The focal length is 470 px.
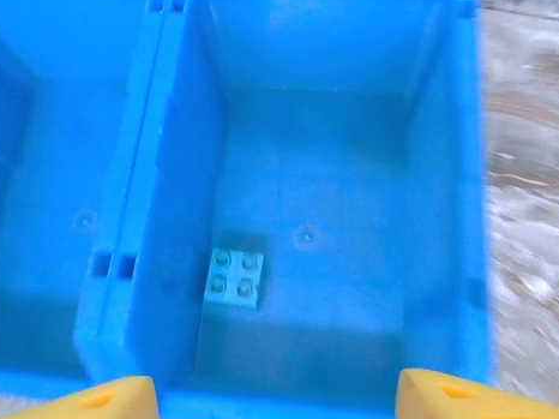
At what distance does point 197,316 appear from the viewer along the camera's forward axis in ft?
0.932

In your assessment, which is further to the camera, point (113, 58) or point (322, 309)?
point (113, 58)

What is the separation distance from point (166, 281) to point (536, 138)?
0.262 m

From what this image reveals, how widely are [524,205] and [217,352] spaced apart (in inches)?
8.58

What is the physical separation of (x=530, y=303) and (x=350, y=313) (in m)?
0.110

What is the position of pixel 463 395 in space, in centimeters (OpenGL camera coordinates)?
(3.1, -3.1, -7.9)

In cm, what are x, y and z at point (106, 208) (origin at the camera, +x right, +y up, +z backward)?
(-7.6, 0.0, -20.3)

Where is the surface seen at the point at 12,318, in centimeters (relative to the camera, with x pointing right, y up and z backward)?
(-17.5, -7.2, -30.0)

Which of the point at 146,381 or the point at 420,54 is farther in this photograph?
the point at 420,54

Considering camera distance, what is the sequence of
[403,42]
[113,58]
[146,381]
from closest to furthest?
[146,381] < [403,42] < [113,58]

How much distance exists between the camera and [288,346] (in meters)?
0.284

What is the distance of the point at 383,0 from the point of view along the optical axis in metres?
0.254

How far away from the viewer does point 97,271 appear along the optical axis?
19.4cm

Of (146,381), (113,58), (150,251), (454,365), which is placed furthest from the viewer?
(113,58)

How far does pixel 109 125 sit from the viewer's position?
0.341 metres

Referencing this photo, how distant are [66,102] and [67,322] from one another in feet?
0.537

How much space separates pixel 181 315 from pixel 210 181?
8.9cm

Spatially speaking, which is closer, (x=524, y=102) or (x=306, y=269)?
(x=306, y=269)

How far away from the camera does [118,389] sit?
8.1cm

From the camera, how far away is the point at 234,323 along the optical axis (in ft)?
0.951

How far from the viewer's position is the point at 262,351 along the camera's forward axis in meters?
0.284

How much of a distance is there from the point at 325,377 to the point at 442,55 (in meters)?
0.191

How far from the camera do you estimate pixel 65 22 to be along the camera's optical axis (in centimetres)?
29.3
